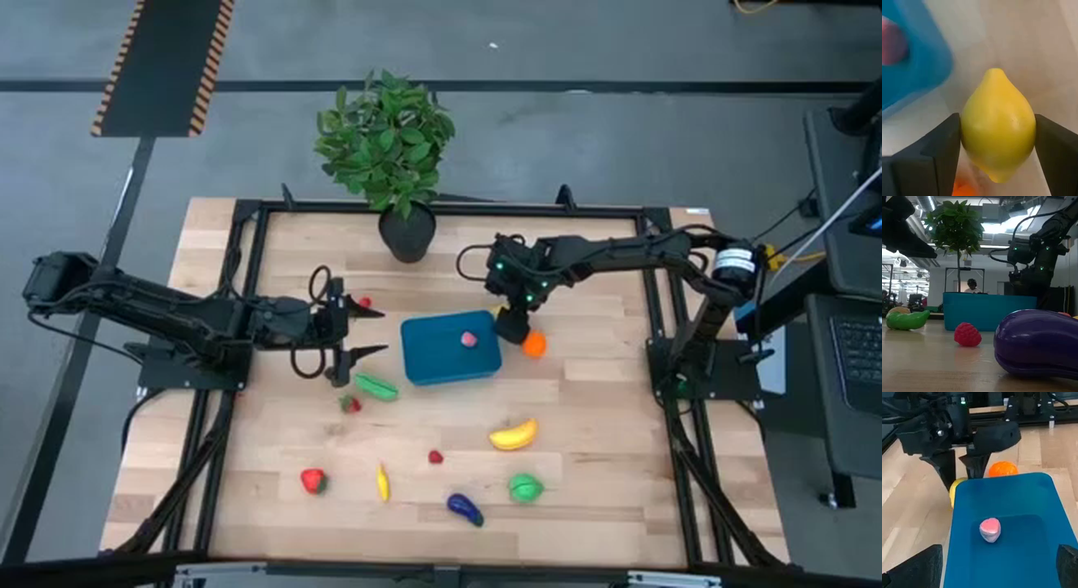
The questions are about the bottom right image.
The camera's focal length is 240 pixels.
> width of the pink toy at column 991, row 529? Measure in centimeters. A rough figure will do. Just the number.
3
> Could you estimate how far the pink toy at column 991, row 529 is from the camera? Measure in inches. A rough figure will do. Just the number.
12
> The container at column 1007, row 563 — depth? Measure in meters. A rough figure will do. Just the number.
0.30
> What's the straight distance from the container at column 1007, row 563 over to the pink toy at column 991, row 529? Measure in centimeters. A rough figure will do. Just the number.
5
